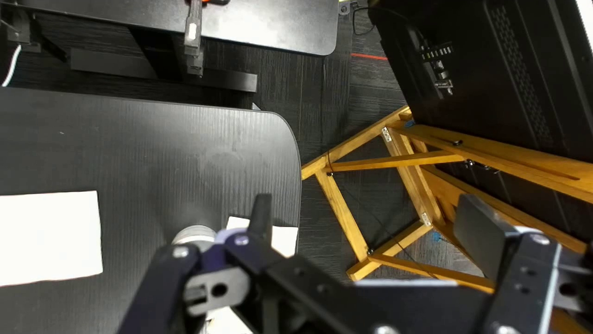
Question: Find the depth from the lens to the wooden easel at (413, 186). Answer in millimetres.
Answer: Approx. 1595 mm.

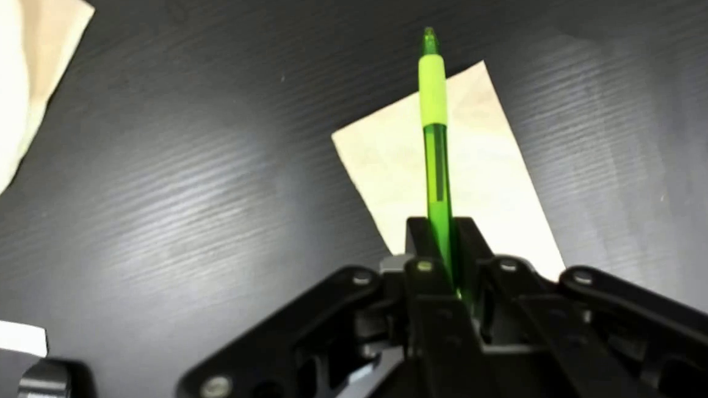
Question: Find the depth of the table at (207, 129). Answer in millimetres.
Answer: Approx. 309 mm.

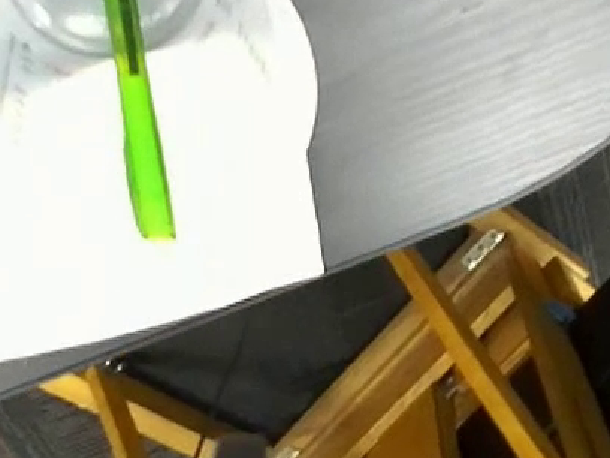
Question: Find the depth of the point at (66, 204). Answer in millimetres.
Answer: Approx. 311 mm.

